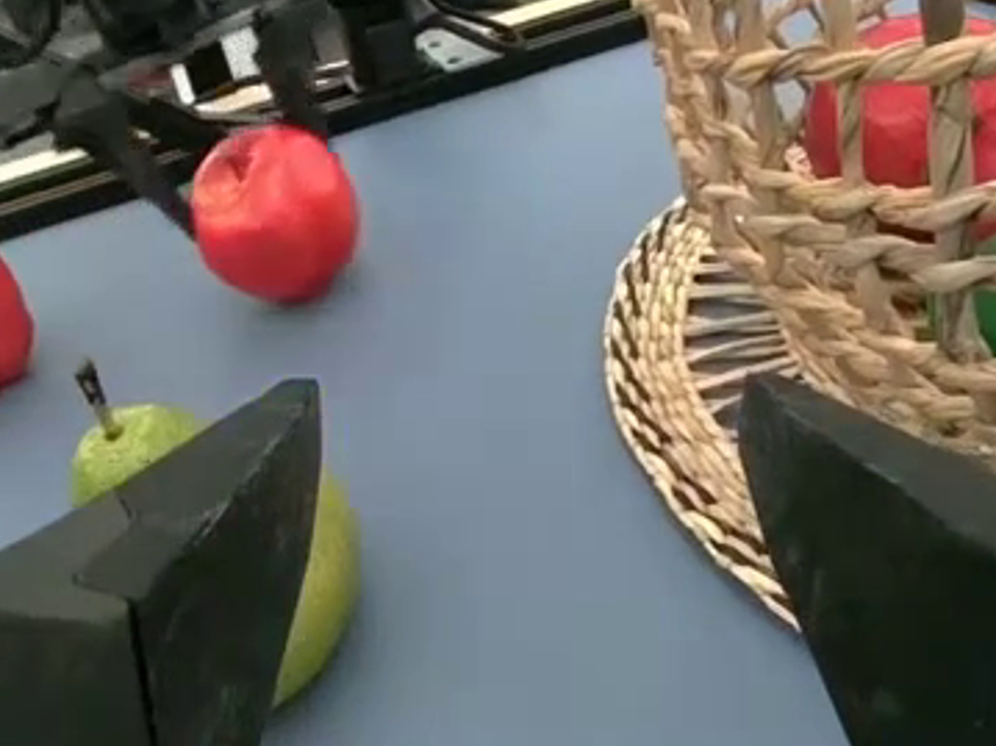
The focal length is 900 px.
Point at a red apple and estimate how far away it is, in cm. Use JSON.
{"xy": [276, 201], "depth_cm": 38.6}
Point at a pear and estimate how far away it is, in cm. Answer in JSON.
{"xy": [140, 434], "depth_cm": 21.1}
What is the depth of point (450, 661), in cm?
24.1
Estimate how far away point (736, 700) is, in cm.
21.5
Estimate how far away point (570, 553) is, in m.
0.265
